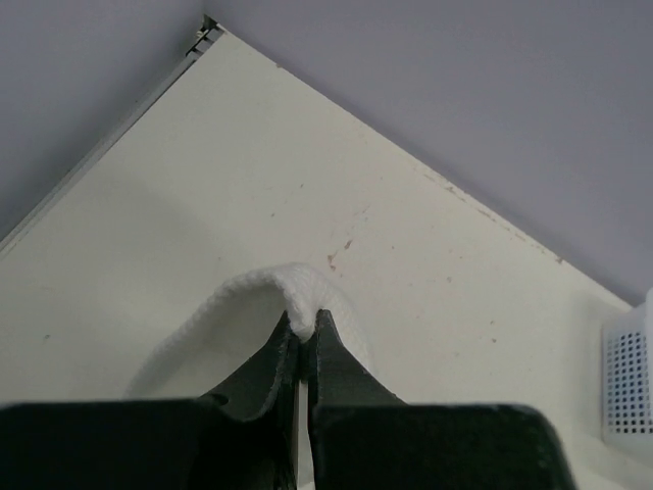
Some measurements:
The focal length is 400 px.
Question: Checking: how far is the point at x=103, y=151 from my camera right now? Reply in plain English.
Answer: It's roughly 462 mm from the lens.

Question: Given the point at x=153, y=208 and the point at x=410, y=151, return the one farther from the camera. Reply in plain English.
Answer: That's the point at x=410, y=151.

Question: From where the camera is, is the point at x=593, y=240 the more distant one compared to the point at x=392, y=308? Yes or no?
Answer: Yes.

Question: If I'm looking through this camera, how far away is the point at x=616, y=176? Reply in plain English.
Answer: Its depth is about 530 mm.

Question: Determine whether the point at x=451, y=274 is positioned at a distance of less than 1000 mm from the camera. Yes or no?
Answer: Yes.

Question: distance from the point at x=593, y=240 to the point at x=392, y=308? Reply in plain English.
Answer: About 373 mm, straight-line.

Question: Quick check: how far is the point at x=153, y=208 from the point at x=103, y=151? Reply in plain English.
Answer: It comes to 91 mm.

